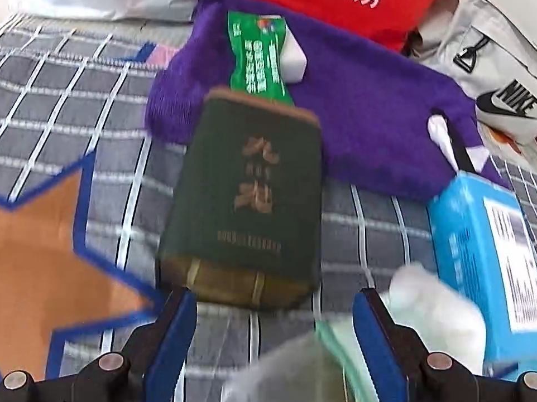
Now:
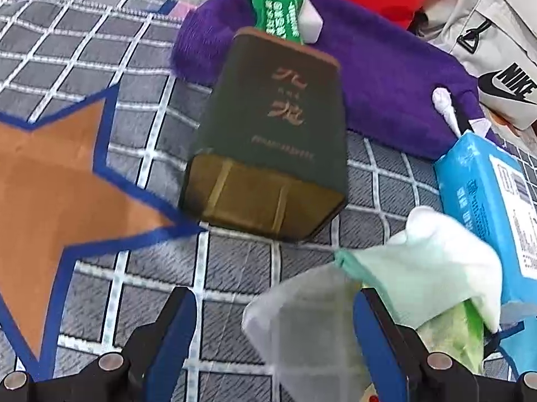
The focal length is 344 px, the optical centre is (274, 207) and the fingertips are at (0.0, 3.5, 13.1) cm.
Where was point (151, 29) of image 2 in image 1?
[127, 81]
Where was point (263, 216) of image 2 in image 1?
[242, 289]
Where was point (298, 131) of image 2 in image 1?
[266, 219]
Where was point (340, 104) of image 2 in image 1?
[318, 166]
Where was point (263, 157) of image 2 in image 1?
[229, 254]
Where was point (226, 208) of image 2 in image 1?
[204, 284]
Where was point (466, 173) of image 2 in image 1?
[459, 220]
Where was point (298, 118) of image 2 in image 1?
[267, 201]
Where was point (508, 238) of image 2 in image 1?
[499, 290]
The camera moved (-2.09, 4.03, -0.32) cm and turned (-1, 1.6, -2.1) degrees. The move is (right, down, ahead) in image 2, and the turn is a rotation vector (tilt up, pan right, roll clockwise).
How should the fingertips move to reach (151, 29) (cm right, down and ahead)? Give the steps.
In image 1: (127, 81)
Lens distortion: too large to triangulate
Estimated depth ≈ 26.3 cm
Right of the camera ≈ -11.0 cm
Down from the camera ≈ -16.0 cm
From the fingertips = (right, down, depth) − fingertips = (-11.0, -16.0, 26.3) − (0.0, 3.5, 13.1) = (-11.0, -19.5, 13.2) cm
Would closing now pinch that exact spot? no
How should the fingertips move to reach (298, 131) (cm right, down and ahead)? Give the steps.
In image 1: (266, 219)
Lens distortion: small
With the camera's turn undone = (266, 219) rotated by (1, -1.6, 2.1) degrees = (256, 213)
Parallax in y = 213 − 131 = 82 px
Pixels from centre = 213 − 207 = 6 px
Depth = (focal length × move down − pixels from centre × move ahead) / parallax = (344 × 4.03 − 6 × (-0.32)) / 82 = (1386.32 − (-1.92)) / 82 = 1388.24 / 82 = 16.9 cm
Right of the camera = (x − centre x) × depth / focal length = (298 − 274) × 16.9 / 344 = 1.2 cm
Down from the camera = (y − centre y) × depth / focal length = (131 − 207) × 16.9 / 344 = -3.7 cm
From the fingertips = (right, down, depth) − fingertips = (1.2, -3.7, 16.9) − (0.0, 3.5, 13.1) = (1.2, -7.2, 3.8) cm
Would closing now pinch that exact spot? no
